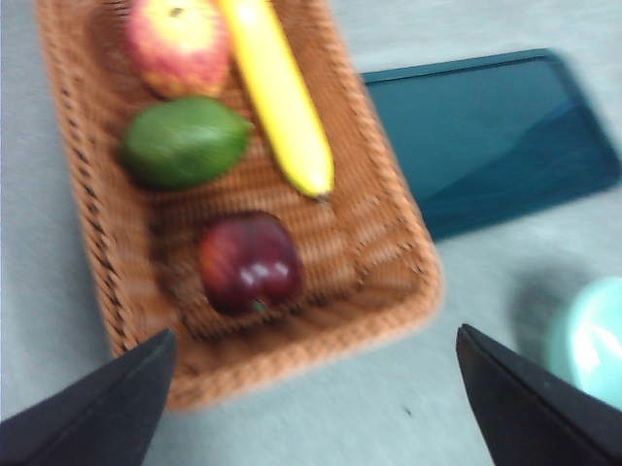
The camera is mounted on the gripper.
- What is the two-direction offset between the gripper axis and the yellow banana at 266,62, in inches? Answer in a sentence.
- Correction is 1.5 in left and 2.9 in up.
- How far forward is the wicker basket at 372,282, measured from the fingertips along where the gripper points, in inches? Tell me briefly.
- 6.9 in in the pointing direction.
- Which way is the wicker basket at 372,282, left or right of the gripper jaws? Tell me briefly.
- Right, as far as I can tell.
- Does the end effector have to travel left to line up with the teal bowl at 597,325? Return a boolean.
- false
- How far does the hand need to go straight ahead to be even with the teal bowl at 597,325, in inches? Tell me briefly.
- Close to 8.6 in.
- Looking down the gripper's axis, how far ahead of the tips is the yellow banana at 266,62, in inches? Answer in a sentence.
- I'd say 9.1 in.
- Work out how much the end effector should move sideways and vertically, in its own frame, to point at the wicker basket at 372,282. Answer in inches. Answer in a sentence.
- It's 1.5 in right and 2.8 in down in the gripper's frame.
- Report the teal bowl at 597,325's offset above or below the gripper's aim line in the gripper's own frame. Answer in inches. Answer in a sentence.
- The TCP, moving up or down in gripper coordinates to center on the teal bowl at 597,325, needs to go 5.2 in down.
